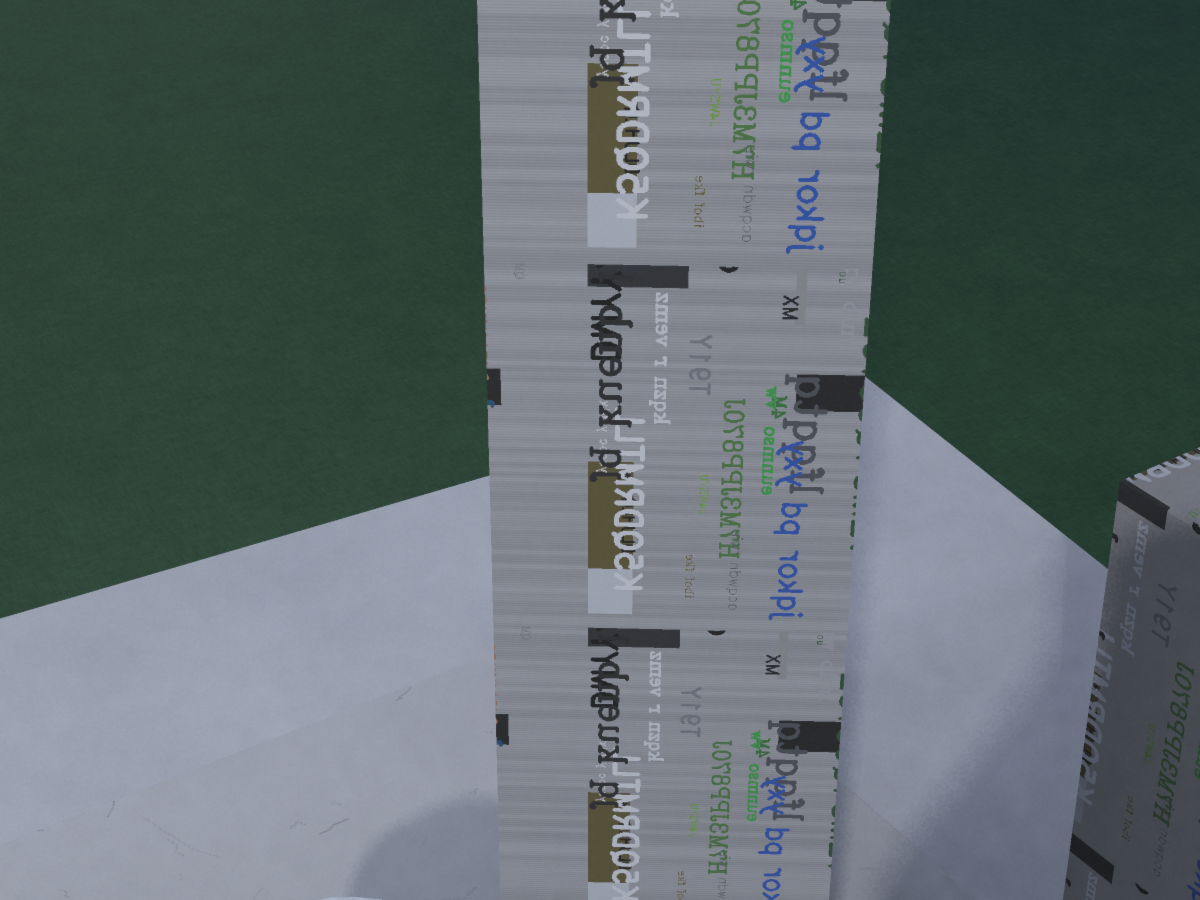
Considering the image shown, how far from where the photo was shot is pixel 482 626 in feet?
2.243

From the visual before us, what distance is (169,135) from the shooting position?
2.772m

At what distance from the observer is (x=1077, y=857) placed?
0.498 m

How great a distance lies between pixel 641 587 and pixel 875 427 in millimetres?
435

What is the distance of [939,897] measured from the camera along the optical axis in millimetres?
590

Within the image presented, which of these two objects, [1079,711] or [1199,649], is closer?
[1199,649]

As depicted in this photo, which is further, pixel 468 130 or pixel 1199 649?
pixel 468 130

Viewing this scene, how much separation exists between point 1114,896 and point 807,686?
16.5cm

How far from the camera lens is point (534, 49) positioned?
30.3 cm

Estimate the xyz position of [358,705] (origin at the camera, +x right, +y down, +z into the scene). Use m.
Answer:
(-0.064, 0.067, 0.652)

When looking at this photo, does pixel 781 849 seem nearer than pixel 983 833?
Yes

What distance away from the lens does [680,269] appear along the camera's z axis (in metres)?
0.319

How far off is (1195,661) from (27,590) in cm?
168.7

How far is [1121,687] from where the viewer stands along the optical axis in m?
0.470

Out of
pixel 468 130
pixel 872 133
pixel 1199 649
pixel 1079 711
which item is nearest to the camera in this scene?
pixel 872 133

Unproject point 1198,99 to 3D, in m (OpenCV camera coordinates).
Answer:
(0.691, -0.405, 2.860)

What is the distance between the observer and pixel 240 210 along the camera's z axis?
8.583 feet

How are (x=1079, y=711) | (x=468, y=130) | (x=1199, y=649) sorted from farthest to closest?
(x=468, y=130) > (x=1079, y=711) > (x=1199, y=649)

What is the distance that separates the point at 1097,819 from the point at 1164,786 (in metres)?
0.024

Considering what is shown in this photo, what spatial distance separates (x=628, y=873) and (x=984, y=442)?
1.888 metres

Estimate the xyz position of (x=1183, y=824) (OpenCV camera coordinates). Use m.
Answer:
(0.110, 0.071, 0.467)

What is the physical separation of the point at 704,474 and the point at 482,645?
0.348m

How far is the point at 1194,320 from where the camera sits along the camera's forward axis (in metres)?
2.420
